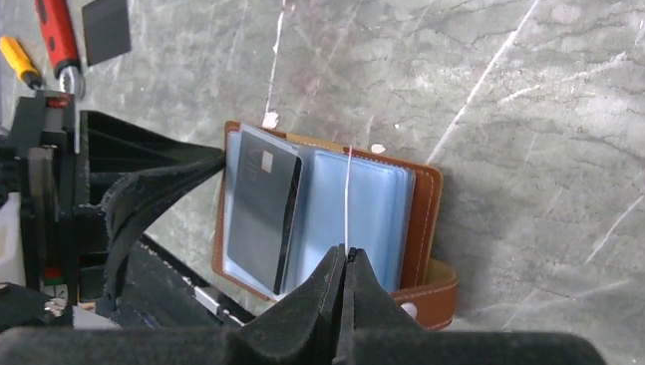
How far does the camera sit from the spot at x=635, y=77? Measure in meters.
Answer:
Roughly 0.141 meters.
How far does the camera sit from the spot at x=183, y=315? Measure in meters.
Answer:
Roughly 0.348 meters.
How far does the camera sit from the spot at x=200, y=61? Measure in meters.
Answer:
Roughly 0.309 meters.
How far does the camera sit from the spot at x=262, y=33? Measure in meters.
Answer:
Roughly 0.266 meters.
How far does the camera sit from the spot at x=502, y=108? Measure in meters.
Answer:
Roughly 0.173 meters.
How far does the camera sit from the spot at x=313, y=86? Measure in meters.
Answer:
Roughly 0.242 meters.
